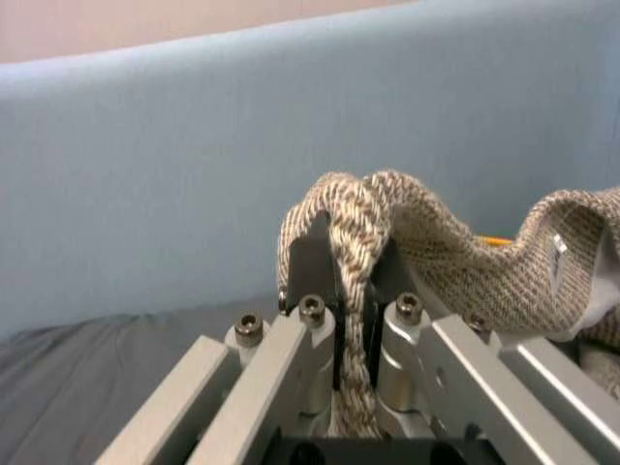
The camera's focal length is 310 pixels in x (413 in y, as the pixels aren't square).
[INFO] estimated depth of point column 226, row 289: 64.2 cm
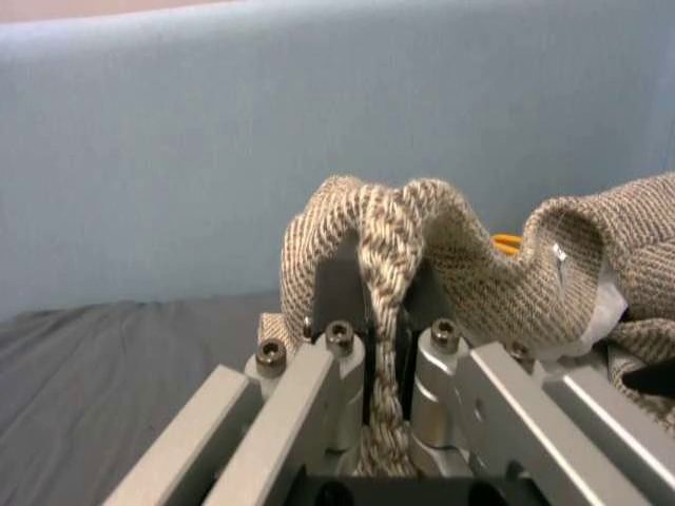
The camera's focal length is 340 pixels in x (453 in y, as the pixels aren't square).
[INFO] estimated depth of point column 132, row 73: 54.0 cm
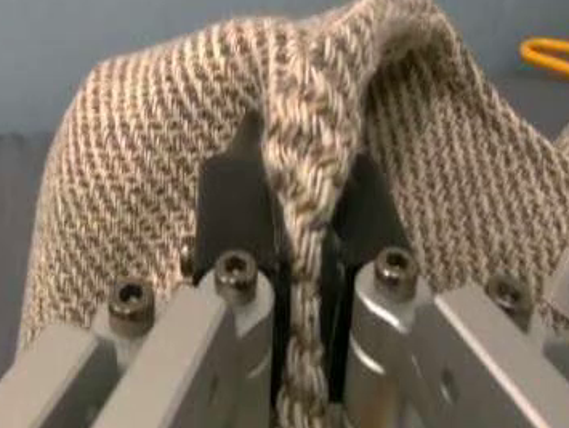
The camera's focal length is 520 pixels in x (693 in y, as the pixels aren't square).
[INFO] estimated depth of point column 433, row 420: 8.8 cm
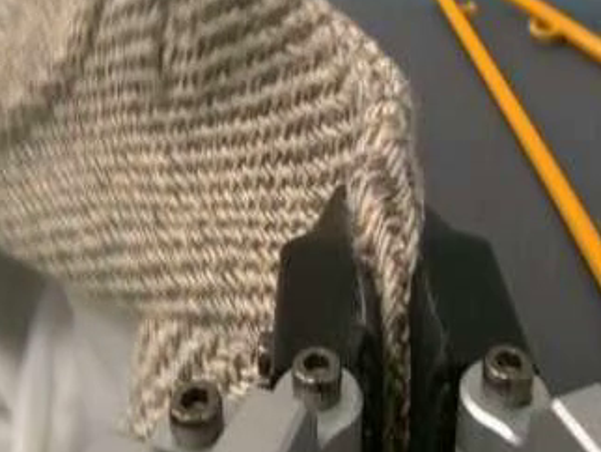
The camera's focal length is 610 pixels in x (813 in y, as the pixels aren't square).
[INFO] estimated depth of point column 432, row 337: 10.1 cm
